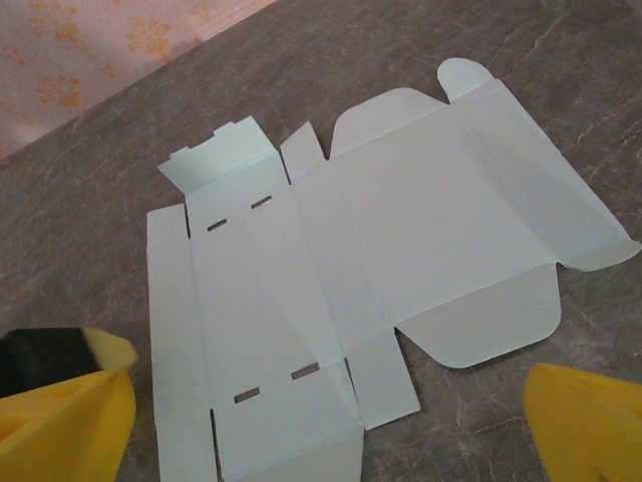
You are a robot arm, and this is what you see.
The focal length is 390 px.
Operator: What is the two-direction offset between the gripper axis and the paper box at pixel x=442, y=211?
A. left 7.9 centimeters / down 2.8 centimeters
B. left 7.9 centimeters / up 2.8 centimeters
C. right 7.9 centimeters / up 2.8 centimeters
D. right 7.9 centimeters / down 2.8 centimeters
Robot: D
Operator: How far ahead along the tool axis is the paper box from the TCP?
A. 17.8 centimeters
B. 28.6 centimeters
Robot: A
